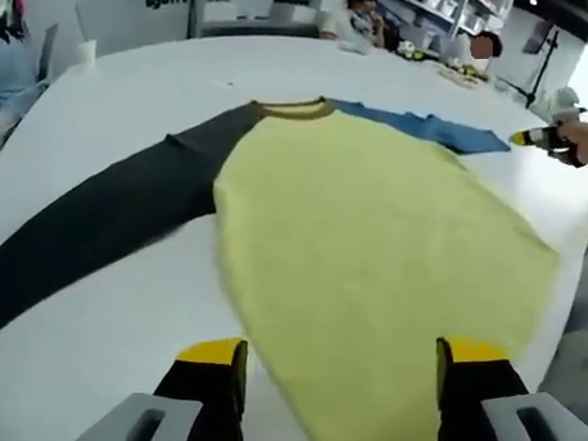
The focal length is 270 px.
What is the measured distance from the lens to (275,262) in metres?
0.196

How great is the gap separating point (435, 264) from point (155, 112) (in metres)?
0.406

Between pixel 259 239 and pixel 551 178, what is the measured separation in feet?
2.192

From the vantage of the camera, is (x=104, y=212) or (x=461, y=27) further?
(x=461, y=27)

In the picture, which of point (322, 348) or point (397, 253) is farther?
point (397, 253)

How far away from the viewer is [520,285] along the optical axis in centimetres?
19.9

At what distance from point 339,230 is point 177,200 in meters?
0.143

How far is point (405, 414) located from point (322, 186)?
0.210 m

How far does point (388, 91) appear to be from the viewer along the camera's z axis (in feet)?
1.796

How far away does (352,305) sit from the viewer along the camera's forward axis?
0.178 metres

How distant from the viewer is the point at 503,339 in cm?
16.0

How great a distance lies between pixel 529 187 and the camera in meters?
0.352

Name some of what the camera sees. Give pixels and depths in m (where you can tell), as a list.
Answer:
- garment [370,244]: 0.219 m
- white table [113,78]

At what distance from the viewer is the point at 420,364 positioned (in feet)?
0.488

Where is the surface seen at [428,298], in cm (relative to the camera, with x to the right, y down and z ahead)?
(10.2, 6.1, 18.6)

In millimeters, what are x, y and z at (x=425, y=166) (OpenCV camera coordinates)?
(172, -73, 325)

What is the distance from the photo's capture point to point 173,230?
0.676 ft

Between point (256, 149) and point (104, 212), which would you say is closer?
point (104, 212)
